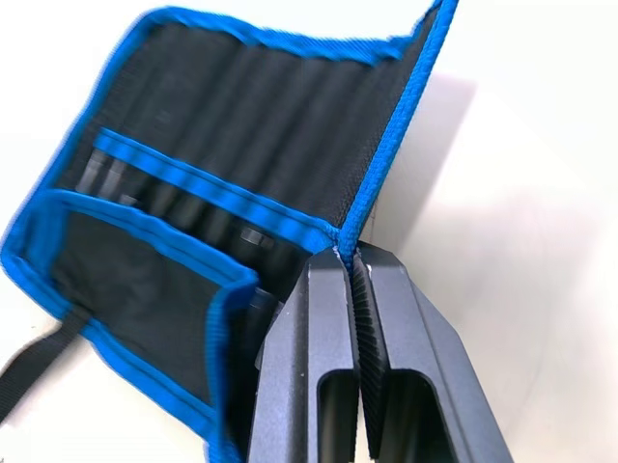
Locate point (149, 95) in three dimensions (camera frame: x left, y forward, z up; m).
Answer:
(0.080, 0.185, 0.066)

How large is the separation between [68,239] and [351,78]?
15.0 centimetres

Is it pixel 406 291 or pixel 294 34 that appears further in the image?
pixel 294 34

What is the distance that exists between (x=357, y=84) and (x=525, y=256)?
8.9 centimetres

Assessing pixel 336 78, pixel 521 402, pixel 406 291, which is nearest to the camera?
pixel 406 291

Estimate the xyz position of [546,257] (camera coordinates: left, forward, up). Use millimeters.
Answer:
(-81, 129, -10)

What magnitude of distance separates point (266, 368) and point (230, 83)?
0.144 metres

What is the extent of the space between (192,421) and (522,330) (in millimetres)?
120

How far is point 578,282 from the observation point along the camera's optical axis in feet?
0.406

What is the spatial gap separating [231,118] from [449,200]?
9.7 cm

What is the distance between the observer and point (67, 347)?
176 mm

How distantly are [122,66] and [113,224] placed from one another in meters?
0.089

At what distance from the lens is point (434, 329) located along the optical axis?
0.212ft

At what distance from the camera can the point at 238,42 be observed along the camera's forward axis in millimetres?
176

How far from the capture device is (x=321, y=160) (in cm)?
14.3

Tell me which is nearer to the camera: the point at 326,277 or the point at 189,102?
the point at 326,277

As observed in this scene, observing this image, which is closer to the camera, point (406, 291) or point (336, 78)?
point (406, 291)

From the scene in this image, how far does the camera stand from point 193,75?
7.03 inches

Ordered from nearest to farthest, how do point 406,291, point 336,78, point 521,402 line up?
point 406,291 → point 521,402 → point 336,78

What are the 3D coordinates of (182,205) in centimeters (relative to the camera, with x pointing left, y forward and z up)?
(5.4, 16.0, 1.0)

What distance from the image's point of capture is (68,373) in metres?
0.183

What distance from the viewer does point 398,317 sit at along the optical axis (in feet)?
0.216

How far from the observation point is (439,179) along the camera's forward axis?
0.480ft
